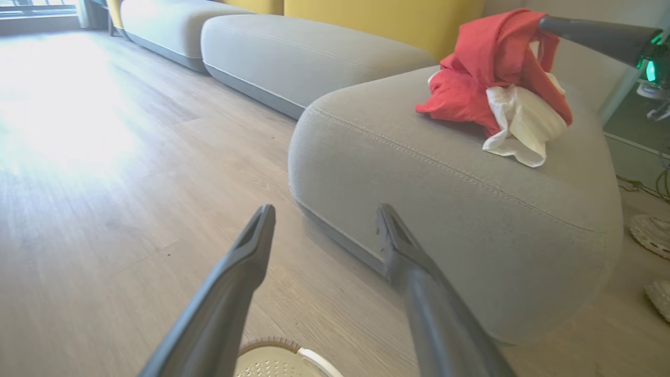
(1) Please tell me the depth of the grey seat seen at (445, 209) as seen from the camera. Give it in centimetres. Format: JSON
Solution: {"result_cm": 38.4}
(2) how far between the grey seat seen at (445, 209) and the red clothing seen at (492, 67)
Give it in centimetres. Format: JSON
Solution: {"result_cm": 20.7}
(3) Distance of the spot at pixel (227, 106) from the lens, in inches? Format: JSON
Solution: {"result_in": 49.6}
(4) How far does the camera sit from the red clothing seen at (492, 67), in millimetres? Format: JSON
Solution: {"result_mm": 343}
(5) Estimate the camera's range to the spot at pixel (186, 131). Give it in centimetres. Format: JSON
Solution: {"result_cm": 103.4}
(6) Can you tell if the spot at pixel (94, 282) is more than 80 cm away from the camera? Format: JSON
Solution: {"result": false}
